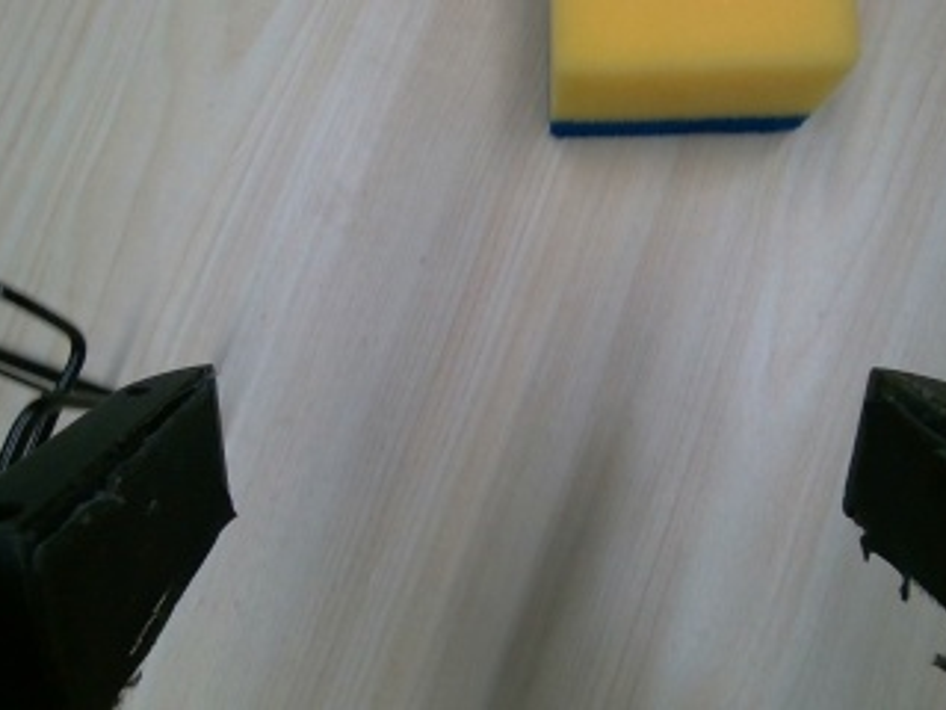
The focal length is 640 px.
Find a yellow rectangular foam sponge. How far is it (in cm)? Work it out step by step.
Pixel: (666, 66)
Edges: (551, 68), (849, 68)
Size in the image = 849 - 551 = 298 px
Actual size ~ 6.8 cm
Distance = focal length * actual size / size in the image = 640 * 6.8 / 298 = 14.6 cm
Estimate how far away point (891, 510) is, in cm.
7.9
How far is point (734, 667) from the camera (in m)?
0.154
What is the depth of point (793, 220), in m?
0.169
